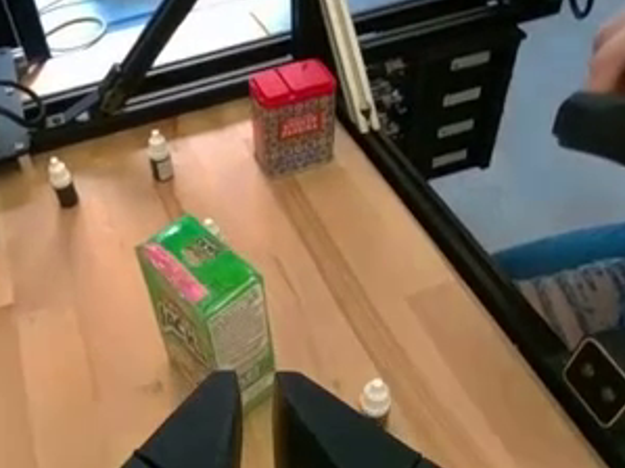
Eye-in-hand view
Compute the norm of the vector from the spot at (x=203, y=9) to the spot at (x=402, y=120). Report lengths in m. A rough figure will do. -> 0.27 metres
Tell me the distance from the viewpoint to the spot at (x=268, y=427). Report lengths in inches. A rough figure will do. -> Maybe 17 inches.
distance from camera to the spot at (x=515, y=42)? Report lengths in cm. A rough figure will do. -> Approximately 79 centimetres.
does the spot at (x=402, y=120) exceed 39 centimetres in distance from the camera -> yes
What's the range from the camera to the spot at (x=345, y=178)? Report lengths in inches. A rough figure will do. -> Maybe 24 inches.
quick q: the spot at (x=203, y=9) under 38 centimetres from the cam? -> no
